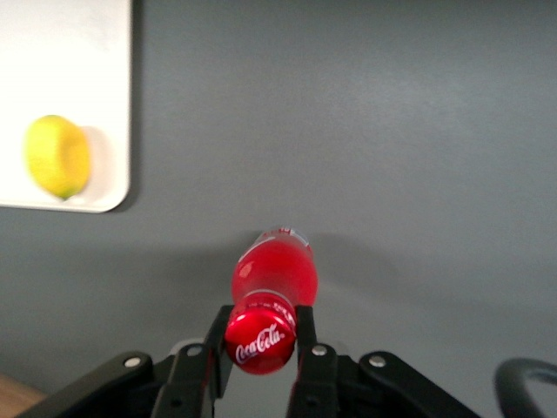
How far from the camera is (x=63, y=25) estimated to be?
0.354 metres

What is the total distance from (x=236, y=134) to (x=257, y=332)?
27.7cm

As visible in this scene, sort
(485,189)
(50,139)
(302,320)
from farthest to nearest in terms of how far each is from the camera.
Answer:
(485,189) > (50,139) > (302,320)

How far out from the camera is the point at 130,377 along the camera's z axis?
3.80 inches

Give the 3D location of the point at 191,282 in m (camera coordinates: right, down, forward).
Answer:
(-0.104, 0.084, 0.385)

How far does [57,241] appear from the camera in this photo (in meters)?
0.384

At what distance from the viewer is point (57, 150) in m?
0.319

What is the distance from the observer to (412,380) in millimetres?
91

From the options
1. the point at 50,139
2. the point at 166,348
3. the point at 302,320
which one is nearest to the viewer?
the point at 302,320

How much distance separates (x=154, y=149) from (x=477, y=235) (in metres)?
0.371

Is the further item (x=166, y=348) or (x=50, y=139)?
(x=166, y=348)

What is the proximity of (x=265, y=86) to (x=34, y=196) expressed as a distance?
28.8cm

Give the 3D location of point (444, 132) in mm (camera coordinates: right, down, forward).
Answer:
(174, -83, 359)

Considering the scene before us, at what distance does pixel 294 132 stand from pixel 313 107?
0.110 feet

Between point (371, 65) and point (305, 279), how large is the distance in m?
0.267

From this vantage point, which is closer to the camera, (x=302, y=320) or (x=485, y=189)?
(x=302, y=320)

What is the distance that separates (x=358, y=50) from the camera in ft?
1.151

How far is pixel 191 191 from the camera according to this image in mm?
373

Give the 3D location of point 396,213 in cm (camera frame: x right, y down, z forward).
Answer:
(12.6, 0.5, 37.1)

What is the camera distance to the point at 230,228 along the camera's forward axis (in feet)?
1.235

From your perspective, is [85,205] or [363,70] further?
[85,205]

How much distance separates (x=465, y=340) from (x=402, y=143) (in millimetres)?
239

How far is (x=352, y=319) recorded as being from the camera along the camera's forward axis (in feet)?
1.266
